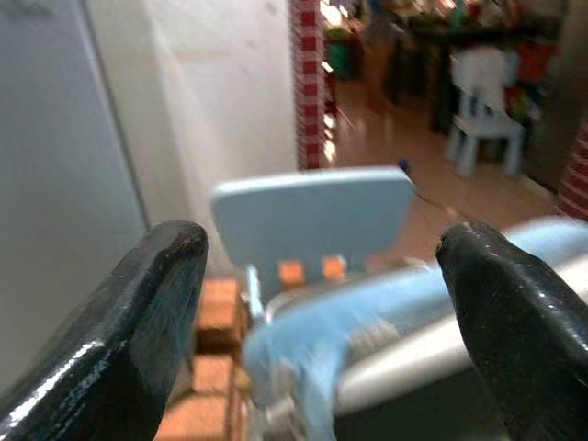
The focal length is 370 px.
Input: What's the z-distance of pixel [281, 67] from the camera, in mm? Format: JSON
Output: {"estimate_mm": 901}
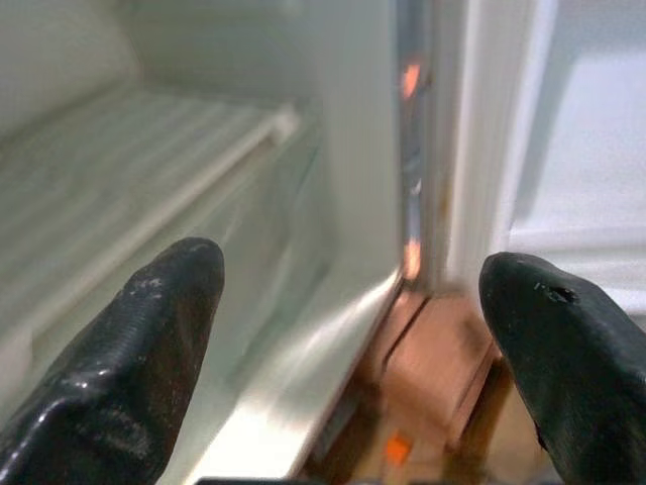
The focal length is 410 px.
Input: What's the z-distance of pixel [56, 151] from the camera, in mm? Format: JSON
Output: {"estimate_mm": 318}
